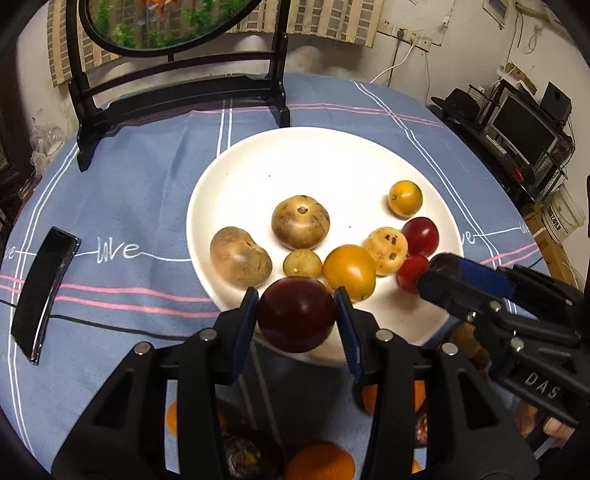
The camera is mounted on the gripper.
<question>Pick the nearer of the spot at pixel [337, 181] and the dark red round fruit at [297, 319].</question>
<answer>The dark red round fruit at [297, 319].</answer>
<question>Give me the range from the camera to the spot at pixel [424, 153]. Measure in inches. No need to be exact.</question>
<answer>Approx. 12 inches.</answer>
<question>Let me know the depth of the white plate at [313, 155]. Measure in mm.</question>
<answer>Approx. 254 millimetres.</answer>
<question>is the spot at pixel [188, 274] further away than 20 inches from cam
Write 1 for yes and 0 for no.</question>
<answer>0</answer>
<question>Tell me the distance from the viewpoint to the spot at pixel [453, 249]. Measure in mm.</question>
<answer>Approx. 181 millimetres.</answer>
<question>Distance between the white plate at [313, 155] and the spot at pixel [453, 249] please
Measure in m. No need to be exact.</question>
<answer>Approx. 0.18 metres.</answer>
